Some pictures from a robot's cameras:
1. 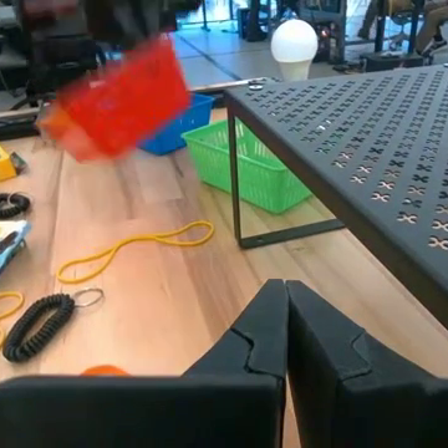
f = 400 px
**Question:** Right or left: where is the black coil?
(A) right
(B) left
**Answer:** (B)

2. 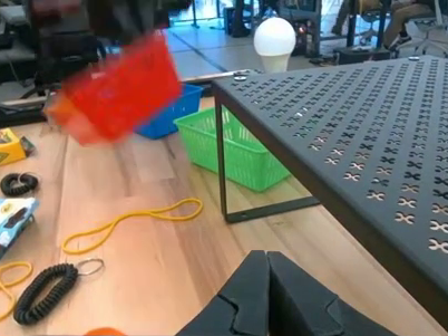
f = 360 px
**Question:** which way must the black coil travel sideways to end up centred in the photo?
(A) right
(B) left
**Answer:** (A)

